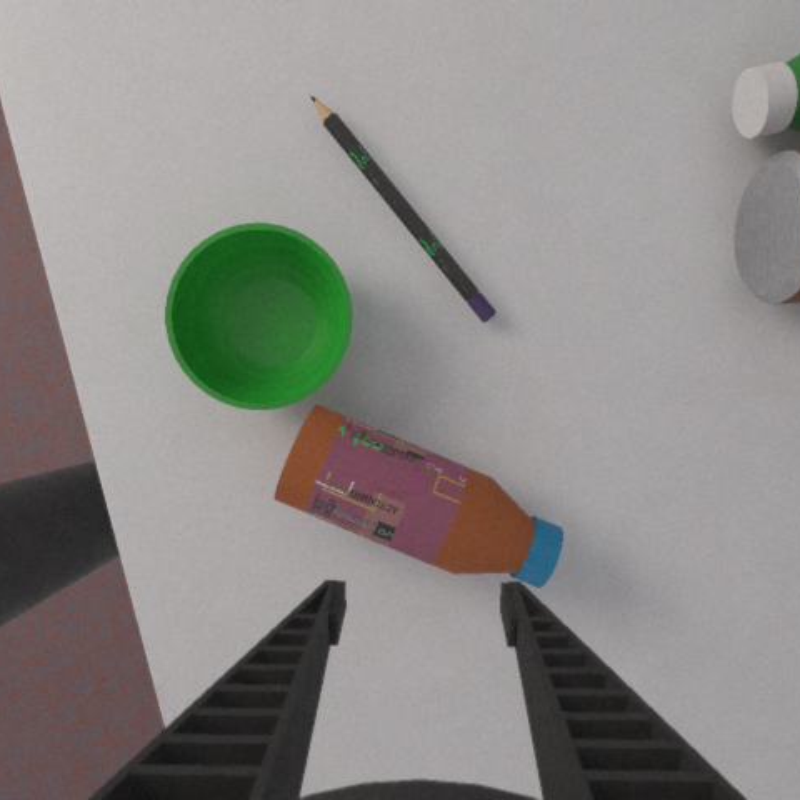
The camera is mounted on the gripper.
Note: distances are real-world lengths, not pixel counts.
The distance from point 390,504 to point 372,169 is 15.9 centimeters.
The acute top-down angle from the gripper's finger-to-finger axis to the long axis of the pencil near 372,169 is 50 deg.
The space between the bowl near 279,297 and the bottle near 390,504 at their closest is 0.5 centimeters.
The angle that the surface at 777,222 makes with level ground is 90 deg.
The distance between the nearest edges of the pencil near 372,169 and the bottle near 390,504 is 6.9 centimeters.
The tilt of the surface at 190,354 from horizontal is 72 deg.
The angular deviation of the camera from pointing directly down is 2 deg.
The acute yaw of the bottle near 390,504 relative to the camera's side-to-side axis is 23 deg.
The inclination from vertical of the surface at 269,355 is 90 deg.
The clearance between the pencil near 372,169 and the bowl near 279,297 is 4.5 centimeters.
